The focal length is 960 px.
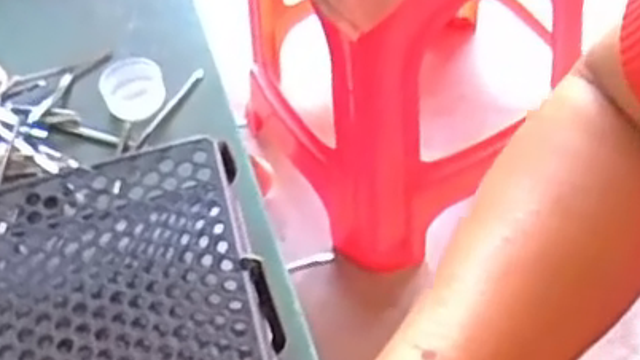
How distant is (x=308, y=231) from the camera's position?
4.283 feet

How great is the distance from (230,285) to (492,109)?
1.096 meters

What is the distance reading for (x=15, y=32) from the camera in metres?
0.747

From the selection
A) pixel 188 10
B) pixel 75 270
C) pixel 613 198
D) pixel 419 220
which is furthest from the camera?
pixel 419 220

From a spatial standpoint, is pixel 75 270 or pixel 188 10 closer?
pixel 75 270

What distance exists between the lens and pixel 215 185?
491mm

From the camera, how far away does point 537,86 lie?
145.5cm

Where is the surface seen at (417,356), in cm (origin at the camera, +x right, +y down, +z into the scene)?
(3.2, 5.7, 31.3)

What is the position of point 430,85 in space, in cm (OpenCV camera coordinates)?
(17.9, -15.3, 153.5)

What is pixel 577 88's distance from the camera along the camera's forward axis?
383 mm

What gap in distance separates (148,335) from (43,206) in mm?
99

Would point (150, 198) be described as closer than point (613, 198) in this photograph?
No

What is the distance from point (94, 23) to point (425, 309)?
480mm

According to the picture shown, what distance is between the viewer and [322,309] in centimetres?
126.5

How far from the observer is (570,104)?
37.6cm

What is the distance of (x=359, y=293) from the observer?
4.185 feet

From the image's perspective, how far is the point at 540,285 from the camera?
13.43 inches

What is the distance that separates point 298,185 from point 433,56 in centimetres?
37.0

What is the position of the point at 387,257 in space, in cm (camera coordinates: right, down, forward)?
(9.0, 10.2, 127.0)

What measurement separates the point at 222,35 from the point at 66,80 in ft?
2.468

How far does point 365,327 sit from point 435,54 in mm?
506

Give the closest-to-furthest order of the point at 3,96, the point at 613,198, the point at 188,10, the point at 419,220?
the point at 613,198, the point at 3,96, the point at 188,10, the point at 419,220

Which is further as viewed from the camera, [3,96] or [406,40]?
[406,40]
